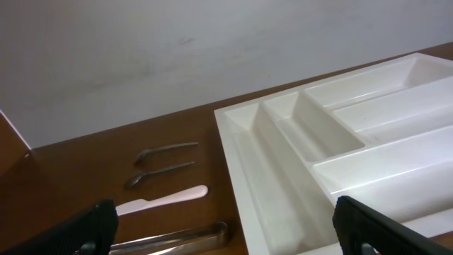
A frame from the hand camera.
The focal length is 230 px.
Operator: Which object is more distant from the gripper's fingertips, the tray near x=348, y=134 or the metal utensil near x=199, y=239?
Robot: The tray
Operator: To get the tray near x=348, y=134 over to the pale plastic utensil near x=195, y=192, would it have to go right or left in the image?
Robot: Left
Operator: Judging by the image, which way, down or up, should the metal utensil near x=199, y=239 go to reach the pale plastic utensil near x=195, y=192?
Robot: Up
